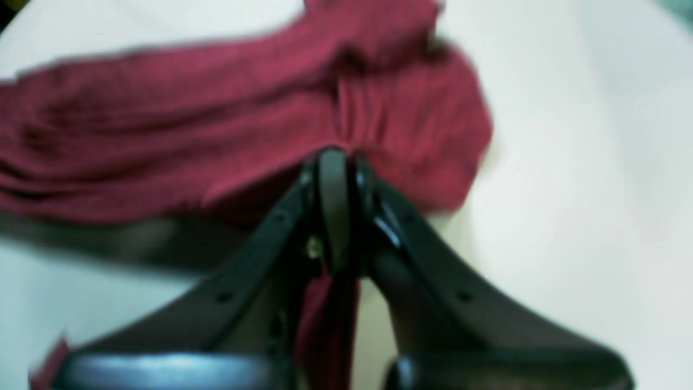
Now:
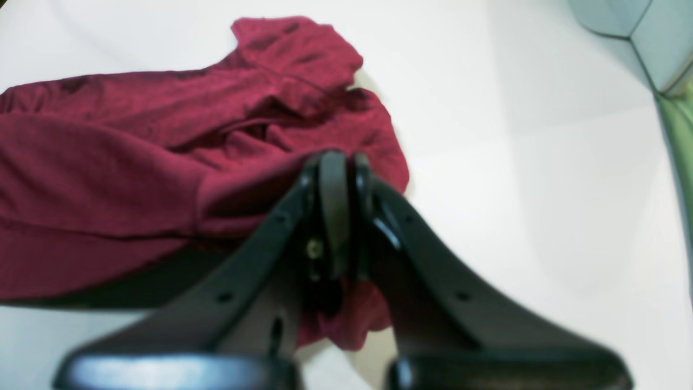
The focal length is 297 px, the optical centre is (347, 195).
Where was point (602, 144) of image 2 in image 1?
out of view
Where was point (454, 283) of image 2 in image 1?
on the gripper
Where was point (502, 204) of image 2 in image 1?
[605, 170]
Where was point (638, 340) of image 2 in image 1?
out of view
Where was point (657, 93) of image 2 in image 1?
out of view
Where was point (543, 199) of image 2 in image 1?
[657, 165]
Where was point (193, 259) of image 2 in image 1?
[245, 215]
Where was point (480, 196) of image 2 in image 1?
[576, 161]
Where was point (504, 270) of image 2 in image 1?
[617, 245]
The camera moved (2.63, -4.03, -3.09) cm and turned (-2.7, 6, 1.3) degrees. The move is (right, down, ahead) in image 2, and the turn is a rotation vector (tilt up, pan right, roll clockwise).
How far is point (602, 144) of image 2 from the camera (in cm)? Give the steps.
In image 1: out of view, so can't triangulate
Depth ≈ 29.2 cm
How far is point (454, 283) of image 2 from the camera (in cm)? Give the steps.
In image 1: it moves with the camera, so can't triangulate
Depth ≈ 6.1 cm
